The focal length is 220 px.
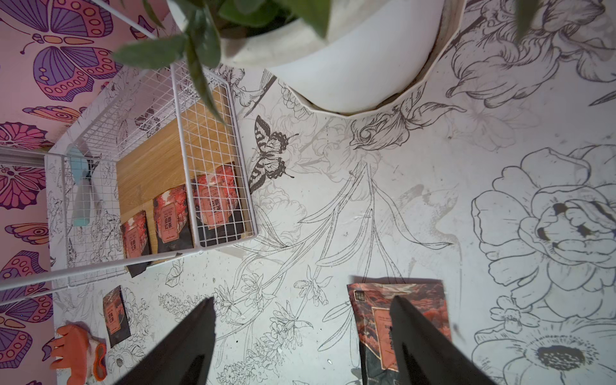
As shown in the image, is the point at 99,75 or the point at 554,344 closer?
the point at 554,344

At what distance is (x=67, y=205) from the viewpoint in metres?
0.54

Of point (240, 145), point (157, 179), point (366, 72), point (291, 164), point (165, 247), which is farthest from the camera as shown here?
point (157, 179)

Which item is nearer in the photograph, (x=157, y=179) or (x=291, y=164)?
(x=291, y=164)

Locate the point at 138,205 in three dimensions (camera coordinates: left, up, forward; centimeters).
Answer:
(28.0, -2.7, 36.9)

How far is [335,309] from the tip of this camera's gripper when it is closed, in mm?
138

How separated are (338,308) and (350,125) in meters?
0.17

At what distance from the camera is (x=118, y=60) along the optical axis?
69 mm

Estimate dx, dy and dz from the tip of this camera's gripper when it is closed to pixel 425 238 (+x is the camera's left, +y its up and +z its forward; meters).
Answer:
(-0.103, 0.012, 0.086)

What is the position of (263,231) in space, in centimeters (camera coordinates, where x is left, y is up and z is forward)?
(4.6, -4.7, 25.9)

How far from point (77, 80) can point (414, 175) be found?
2.261 ft

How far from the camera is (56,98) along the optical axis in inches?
19.81

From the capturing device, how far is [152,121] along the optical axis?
1.237 feet

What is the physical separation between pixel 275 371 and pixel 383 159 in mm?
247

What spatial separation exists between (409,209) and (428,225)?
18mm

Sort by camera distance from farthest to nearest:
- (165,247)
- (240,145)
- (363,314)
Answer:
(165,247) > (240,145) > (363,314)

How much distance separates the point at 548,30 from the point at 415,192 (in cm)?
13.3

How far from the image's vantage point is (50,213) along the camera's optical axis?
1.962ft

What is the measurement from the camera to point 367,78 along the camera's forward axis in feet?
0.46

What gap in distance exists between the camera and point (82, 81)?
18.84 inches

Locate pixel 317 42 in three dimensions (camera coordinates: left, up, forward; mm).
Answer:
(-6, 52, 83)

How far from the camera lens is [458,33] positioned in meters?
0.17

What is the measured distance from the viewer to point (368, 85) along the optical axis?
150 millimetres

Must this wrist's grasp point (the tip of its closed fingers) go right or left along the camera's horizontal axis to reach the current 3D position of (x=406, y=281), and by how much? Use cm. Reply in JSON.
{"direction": "right", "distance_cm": 9.0}

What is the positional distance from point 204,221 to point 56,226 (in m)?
0.61

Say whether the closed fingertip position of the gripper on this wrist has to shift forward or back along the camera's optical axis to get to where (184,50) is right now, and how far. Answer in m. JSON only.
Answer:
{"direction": "back", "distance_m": 0.028}

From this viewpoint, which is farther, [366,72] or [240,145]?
[240,145]
